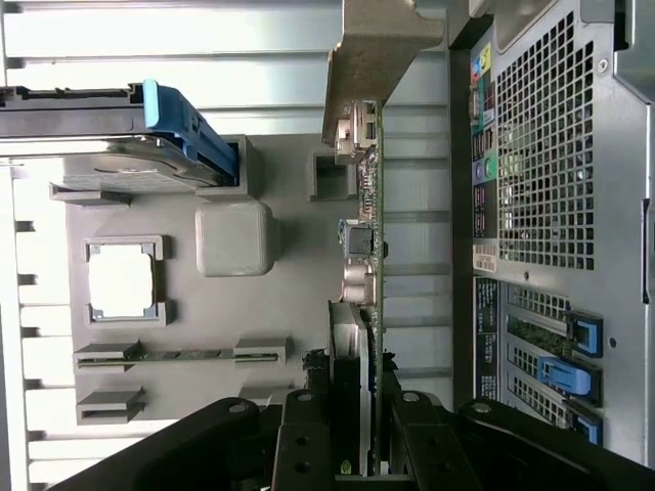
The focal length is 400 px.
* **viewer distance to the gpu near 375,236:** 13.8 centimetres
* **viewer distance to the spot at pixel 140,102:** 14.4 centimetres
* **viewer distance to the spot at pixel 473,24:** 25.1 centimetres
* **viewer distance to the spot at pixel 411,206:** 30.1 centimetres
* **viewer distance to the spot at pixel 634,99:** 13.8 centimetres
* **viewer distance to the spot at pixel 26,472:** 30.7 centimetres
